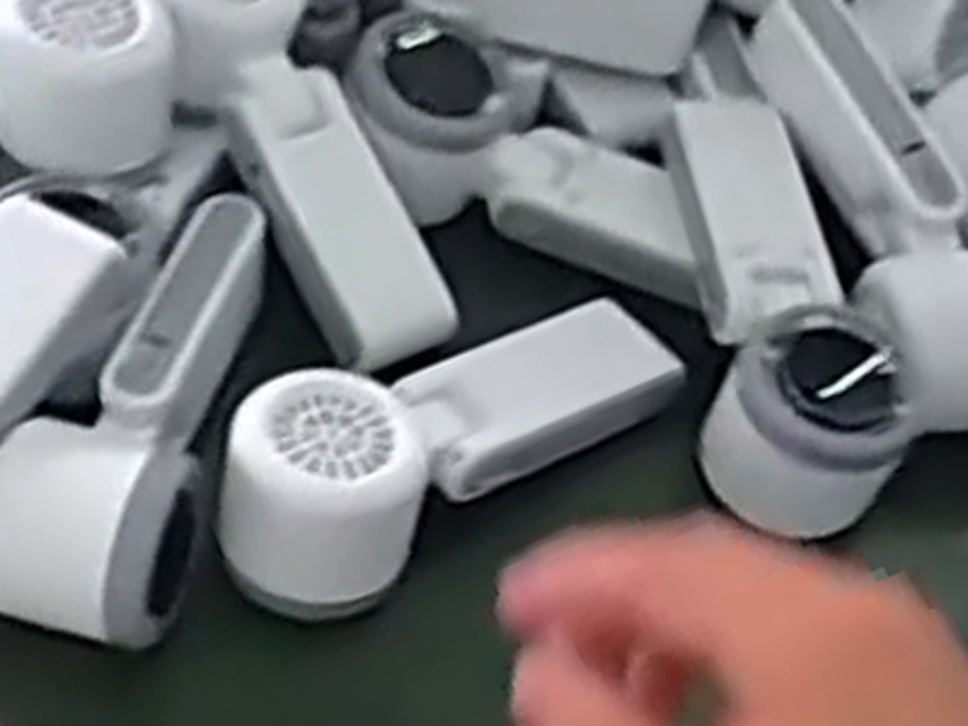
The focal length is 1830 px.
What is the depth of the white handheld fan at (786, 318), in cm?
61.7
